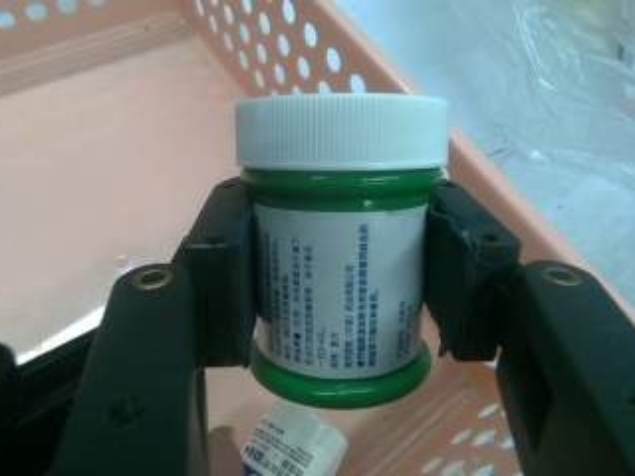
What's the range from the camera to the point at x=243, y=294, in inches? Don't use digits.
three inches

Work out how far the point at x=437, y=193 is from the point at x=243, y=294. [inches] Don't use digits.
two inches

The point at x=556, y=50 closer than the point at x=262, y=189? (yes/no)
no

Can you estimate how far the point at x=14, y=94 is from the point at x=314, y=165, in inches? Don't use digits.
eight inches

